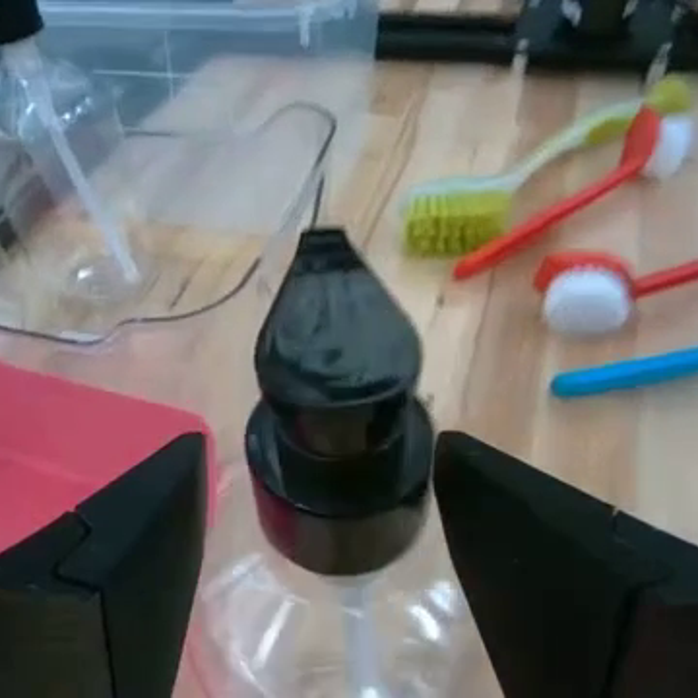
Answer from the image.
1. If the wrist rolled 180 degrees so the camera is upside down, would the bottle at (330, 609) show up to the left or right of the yellow-green brush at (454, 214)? Format: JSON
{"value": "right"}
2. Trimming the image upward from its lower edge, which of the yellow-green brush at (454, 214) or the bottle at (330, 609) is the first to be trimmed off? Format: JSON
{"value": "the bottle"}
3. To make the yellow-green brush at (454, 214) as far from the camera as the bottle at (330, 609), which way would the yellow-green brush at (454, 214) need to move, toward the camera or away from the camera? Format: JSON
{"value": "toward the camera"}
4. After a quarter turn clockwise of the image, which of the bottle at (330, 609) or the yellow-green brush at (454, 214) lies closer to the left edge? Format: JSON
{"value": "the bottle"}
5. If x runs from the photo's left edge rightward, is the yellow-green brush at (454, 214)'s x minus the bottle at (330, 609)'s x negative? Format: JSON
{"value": "no"}
